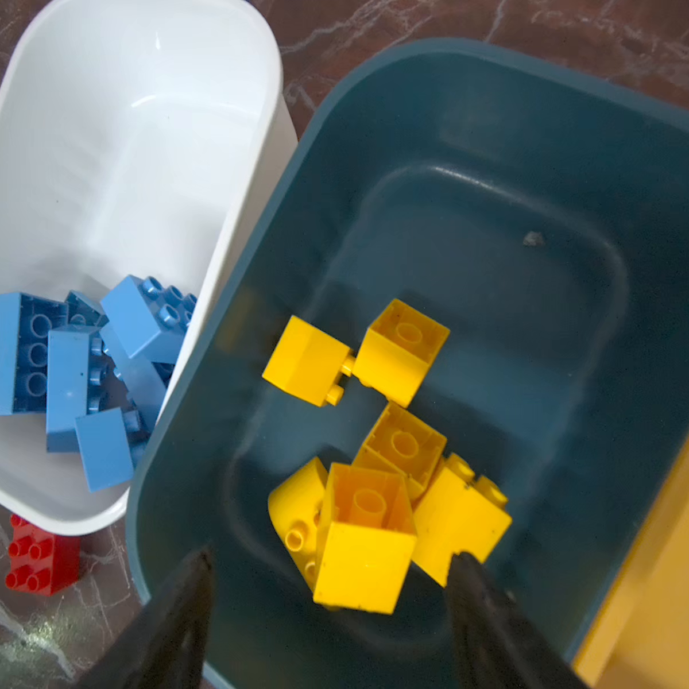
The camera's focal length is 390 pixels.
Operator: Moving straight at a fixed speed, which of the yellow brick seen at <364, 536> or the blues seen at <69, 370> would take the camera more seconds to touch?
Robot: the blues
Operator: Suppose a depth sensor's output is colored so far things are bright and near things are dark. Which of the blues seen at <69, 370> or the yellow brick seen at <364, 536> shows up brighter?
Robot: the blues
